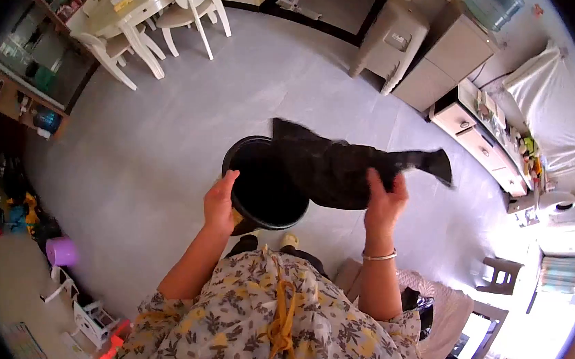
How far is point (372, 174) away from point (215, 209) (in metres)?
0.277

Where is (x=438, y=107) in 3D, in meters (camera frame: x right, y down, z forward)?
(1.161, -0.560, 1.243)

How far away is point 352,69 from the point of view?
1.375 meters

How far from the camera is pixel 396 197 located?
0.980ft

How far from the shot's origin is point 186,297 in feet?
0.897

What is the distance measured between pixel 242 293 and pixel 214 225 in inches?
6.12

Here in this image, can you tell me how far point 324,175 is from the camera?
1.280ft

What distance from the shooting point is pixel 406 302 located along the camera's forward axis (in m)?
0.794

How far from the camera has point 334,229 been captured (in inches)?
52.63

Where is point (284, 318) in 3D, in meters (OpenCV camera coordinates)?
(-0.003, 0.134, 0.172)

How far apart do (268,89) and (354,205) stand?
1287mm

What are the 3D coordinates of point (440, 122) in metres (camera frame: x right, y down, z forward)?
(1.242, -0.464, 1.329)

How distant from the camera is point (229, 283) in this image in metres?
0.258

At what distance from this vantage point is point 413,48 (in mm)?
949

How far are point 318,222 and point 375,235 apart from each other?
3.692 feet

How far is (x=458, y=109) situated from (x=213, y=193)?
1708 mm

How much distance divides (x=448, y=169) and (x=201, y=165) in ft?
4.257

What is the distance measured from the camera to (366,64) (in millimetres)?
1229
